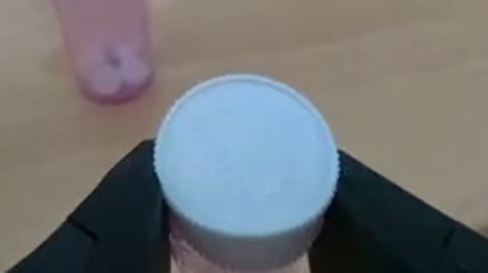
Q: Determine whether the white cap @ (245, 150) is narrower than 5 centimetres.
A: Yes
